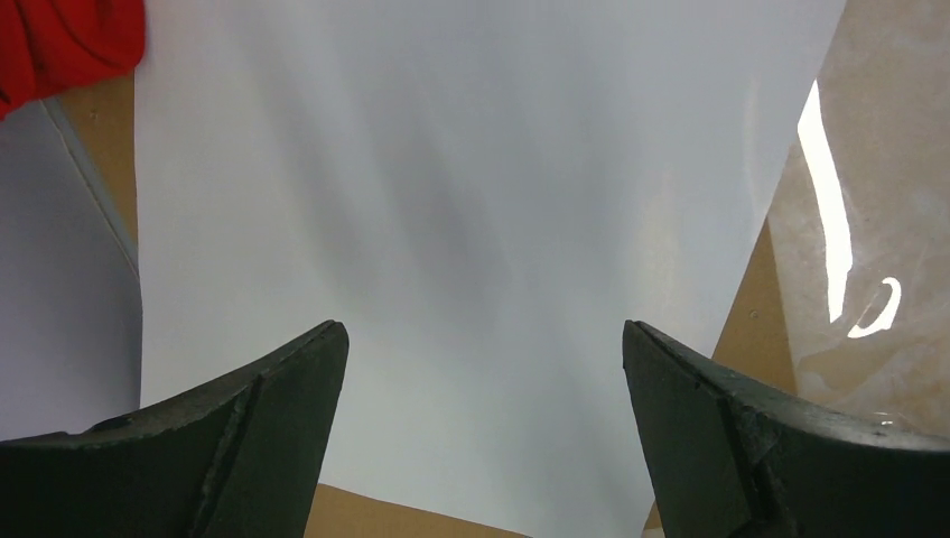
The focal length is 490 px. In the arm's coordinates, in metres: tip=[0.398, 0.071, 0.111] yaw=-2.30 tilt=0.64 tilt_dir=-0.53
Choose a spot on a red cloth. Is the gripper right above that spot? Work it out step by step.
Red cloth: pixel (71, 39)
Where the gripper would land: (509, 265)
Offset right in the image ≈ -0.181 m
Offset up in the image ≈ 0.099 m
Image right, in the arm's axes = (cos(yaw), sin(yaw)) = (cos(-2.30), sin(-2.30)) = (-0.666, -0.746)
Image up, in the arm's axes = (-sin(yaw), cos(yaw)) = (0.746, -0.666)
Move = offset right * image right + offset up * image up = -0.181 * (-0.666, -0.746) + 0.099 * (0.746, -0.666) = (0.194, 0.069) m
Goal = tip + move = (0.398, 0.071) + (0.194, 0.069) = (0.592, 0.140) m
Length of the move = sqrt(0.194^2 + 0.069^2) = 0.206 m
Lined up (within 0.02 m)? 0.206 >= 0.02, so no
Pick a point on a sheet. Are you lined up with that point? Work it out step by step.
Sheet: pixel (469, 176)
Where the gripper would land: (509, 265)
Offset right in the image ≈ -0.018 m
Offset up in the image ≈ 0.043 m
Image right, in the arm's axes = (cos(yaw), sin(yaw)) = (cos(-2.30), sin(-2.30)) = (-0.666, -0.746)
Image up, in the arm's axes = (-sin(yaw), cos(yaw)) = (0.746, -0.666)
Move = offset right * image right + offset up * image up = -0.018 * (-0.666, -0.746) + 0.043 * (0.746, -0.666) = (0.044, -0.015) m
Goal = tip + move = (0.398, 0.071) + (0.044, -0.015) = (0.442, 0.056) m
Length of the move = sqrt(0.044^2 + (-0.015)^2) = 0.046 m
Lined up (within 0.02 m)? 0.046 >= 0.02, so no
